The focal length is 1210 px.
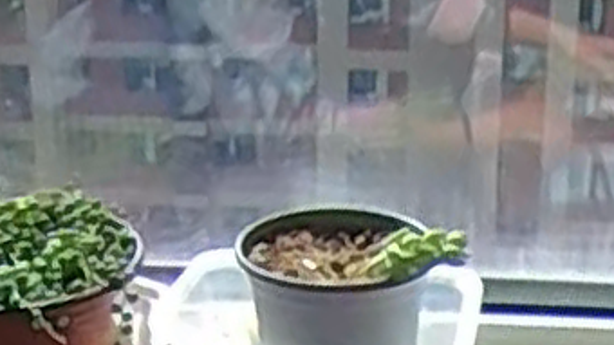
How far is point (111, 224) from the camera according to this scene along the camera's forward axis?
2.189ft

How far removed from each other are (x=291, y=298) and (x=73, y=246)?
12.8 cm

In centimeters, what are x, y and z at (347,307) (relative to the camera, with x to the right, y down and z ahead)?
(2.0, 6.7, 60.1)

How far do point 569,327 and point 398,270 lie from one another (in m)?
0.159

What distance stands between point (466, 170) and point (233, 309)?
3.422ft

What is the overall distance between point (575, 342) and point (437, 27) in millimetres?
928

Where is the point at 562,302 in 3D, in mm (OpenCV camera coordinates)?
(152, 77, 730)

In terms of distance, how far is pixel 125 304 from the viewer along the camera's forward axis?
625 mm

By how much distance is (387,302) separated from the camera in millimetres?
602

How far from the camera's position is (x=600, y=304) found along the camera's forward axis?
0.724 meters

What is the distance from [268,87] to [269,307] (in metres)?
0.713

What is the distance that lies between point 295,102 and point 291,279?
772 mm

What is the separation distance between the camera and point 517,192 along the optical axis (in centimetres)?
172.4

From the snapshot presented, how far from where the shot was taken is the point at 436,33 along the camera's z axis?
157.4 centimetres

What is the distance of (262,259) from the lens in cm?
63.4

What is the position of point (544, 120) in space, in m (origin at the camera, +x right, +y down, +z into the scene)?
(0.326, -0.072, 1.672)

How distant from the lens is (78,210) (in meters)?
0.676

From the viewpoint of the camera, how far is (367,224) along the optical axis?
0.666m
